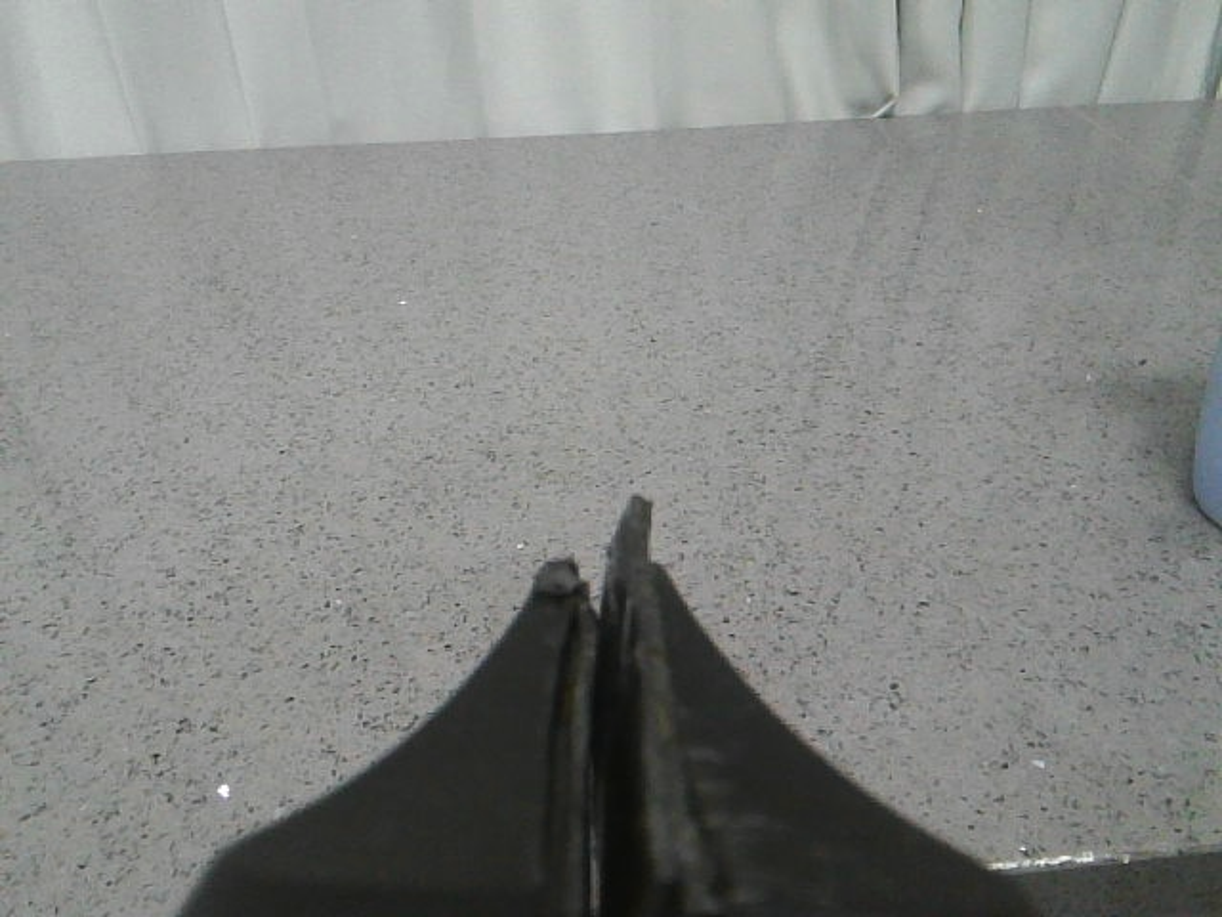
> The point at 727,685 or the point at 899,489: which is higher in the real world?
the point at 727,685
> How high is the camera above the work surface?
260 mm
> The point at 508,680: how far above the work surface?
189 mm
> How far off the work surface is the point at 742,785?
196 mm
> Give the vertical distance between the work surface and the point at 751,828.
199 mm
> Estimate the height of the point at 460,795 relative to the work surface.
199 mm
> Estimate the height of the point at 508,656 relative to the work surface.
186 mm
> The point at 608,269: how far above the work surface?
0 mm
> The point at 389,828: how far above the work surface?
202 mm
